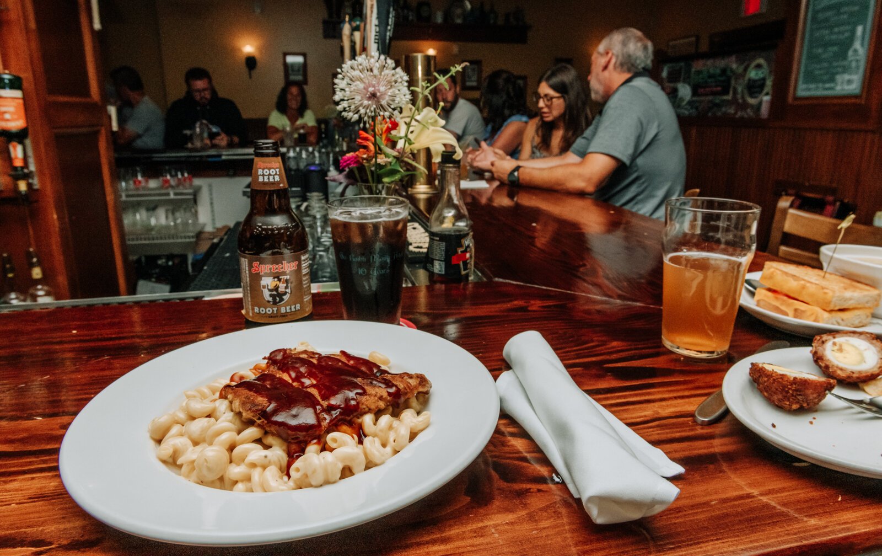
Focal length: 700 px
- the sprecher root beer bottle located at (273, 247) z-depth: 0.733 m
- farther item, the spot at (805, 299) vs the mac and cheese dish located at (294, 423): the spot at (805, 299)
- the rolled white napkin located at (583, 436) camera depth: 0.491 m
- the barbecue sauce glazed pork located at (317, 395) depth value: 0.528 m
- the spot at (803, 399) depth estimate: 0.559 m
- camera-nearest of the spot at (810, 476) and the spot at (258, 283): the spot at (810, 476)
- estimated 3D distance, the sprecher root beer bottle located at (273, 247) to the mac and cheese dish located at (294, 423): 0.280 m
